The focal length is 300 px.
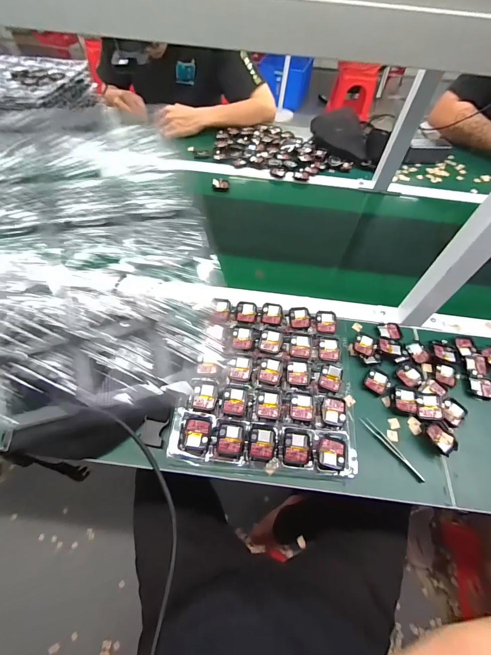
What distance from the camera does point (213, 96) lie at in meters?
1.087

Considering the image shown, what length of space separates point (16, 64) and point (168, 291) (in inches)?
36.40

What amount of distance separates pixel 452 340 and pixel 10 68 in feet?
4.264

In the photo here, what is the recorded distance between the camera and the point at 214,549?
1.586 feet

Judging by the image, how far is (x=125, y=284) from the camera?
1.535 ft

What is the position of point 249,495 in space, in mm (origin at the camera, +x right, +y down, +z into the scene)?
(13, 587, 1035)

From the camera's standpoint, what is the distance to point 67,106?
2.690 ft

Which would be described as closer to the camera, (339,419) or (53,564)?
(339,419)

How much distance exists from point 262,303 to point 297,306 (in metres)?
0.064

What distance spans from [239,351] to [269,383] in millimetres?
72

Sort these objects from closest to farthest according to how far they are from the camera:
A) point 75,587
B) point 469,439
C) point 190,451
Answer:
point 190,451 → point 469,439 → point 75,587

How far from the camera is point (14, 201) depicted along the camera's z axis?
0.235 meters

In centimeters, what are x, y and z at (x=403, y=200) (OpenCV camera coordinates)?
(43.1, -34.4, 80.7)

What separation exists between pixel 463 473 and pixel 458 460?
0.017 meters

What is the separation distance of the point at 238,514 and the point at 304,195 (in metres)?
1.049

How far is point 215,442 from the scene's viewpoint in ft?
1.390

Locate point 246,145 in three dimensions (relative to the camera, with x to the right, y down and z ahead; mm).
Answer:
(4, -547, 890)

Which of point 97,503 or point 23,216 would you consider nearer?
point 23,216

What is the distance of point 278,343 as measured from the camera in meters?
0.507

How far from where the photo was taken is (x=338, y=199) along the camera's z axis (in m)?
0.856

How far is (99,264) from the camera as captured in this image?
0.774 ft

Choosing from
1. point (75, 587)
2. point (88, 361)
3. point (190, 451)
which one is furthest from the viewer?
point (75, 587)

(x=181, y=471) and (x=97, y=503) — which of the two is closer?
(x=181, y=471)
